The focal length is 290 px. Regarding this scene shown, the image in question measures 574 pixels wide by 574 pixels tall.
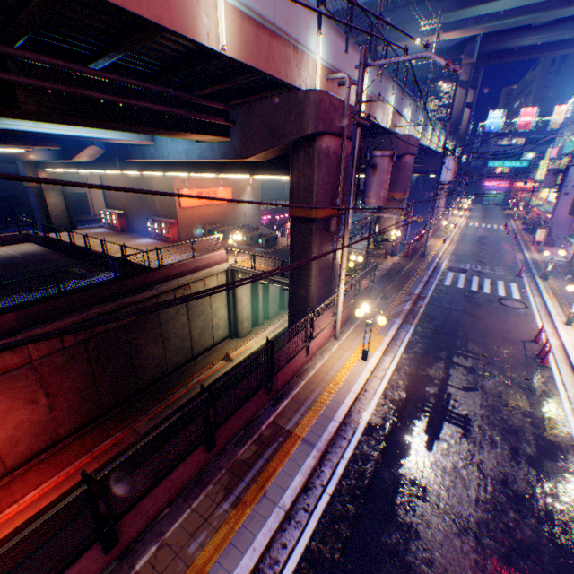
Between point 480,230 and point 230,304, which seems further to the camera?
point 480,230

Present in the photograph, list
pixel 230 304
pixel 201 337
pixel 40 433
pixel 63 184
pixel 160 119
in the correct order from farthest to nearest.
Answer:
pixel 230 304 → pixel 201 337 → pixel 40 433 → pixel 160 119 → pixel 63 184

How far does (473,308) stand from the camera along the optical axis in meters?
15.7

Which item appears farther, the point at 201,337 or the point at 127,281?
the point at 201,337

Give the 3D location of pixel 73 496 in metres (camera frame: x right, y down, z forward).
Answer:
(-3.01, 2.96, 4.06)

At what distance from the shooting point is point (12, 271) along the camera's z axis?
18844 mm

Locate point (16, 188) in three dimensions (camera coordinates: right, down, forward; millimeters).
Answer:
(-33124, -12030, 35156)

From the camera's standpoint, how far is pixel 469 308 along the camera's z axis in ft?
51.5

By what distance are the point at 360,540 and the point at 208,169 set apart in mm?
16198

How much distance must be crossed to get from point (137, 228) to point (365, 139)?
23.9 m

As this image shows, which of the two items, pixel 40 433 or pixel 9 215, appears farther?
pixel 9 215

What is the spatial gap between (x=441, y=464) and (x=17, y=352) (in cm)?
1583

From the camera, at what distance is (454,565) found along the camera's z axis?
5383 mm

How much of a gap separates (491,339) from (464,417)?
5849 millimetres

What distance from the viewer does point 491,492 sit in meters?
6.62

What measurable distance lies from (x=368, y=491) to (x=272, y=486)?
221cm

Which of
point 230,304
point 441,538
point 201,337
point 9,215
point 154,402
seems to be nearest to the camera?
point 441,538

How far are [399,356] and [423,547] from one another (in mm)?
6571

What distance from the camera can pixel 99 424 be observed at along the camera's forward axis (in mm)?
15273

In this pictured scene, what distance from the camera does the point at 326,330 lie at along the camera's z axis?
11.5 meters

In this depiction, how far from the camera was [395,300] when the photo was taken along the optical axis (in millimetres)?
15984

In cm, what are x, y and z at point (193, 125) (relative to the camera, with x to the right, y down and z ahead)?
(-355, -613, 1086)

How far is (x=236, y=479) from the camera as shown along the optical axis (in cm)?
660
